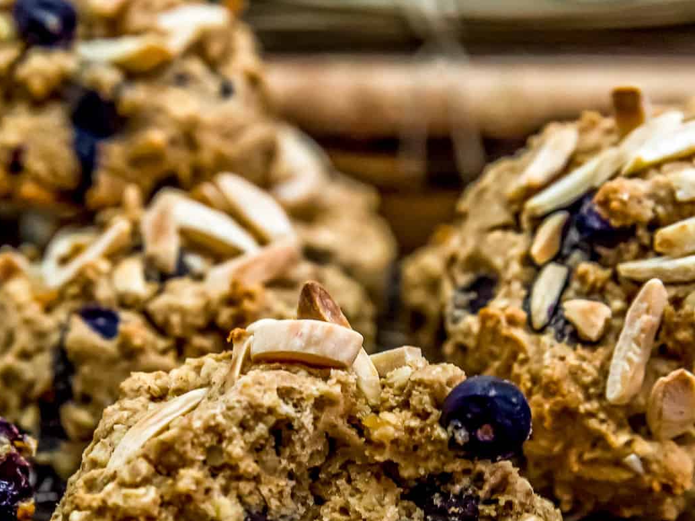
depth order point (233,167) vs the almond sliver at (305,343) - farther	point (233,167)
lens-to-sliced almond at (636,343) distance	23.5cm
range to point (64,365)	26.3cm
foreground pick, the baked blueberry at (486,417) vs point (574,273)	the baked blueberry at (486,417)
